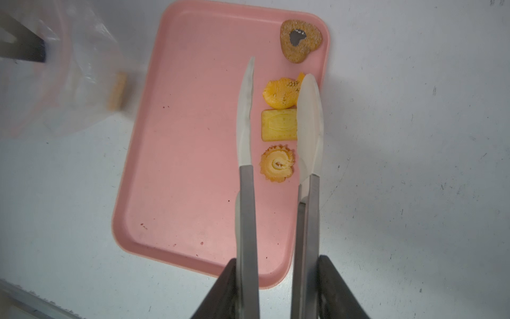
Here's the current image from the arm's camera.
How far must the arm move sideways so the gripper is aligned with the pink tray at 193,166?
Left: 95 mm.
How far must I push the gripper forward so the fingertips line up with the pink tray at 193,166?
137 mm.
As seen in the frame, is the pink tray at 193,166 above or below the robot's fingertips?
Above.
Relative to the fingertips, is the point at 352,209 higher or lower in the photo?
Higher.
